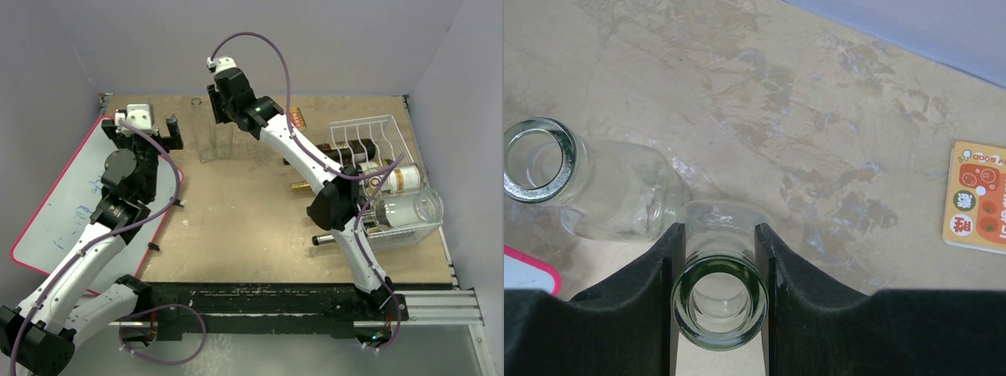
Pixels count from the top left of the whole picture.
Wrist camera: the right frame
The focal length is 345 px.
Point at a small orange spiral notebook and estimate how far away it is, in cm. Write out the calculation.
Position in the image: (987, 198)
Edges: (985, 249), (997, 147)
Apparent size = sqrt((997 - 985)^2 + (249 - 147)^2) = 103 px
True size: about 10.8 cm
Distance = focal length * true size / apparent size = 345 * 10.8 / 103 = 36.2 cm
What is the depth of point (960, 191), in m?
0.35
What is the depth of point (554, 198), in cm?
11.2
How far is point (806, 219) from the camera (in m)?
0.36
